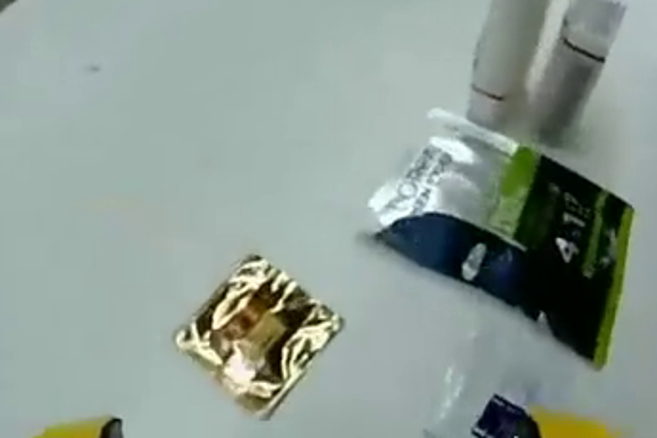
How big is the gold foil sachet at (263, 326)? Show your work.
Actual size ≈ 6.2 cm
Opposite edges: (217, 378), (300, 286)
Size in the image = √((300 - 217)² + (378 - 286)²) = 124 px
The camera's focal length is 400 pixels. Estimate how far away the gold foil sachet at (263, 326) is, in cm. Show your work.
Distance from the camera = focal length × actual size / size in the image = 400 × 6.2 / 124 = 20.0 cm
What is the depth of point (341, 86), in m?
0.28
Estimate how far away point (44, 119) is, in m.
0.30
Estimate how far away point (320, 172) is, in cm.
23.9
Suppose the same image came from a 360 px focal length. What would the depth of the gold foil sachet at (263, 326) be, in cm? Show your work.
Distance from the camera = focal length × actual size / size in the image = 360 × 6.2 / 124 = 18.0 cm
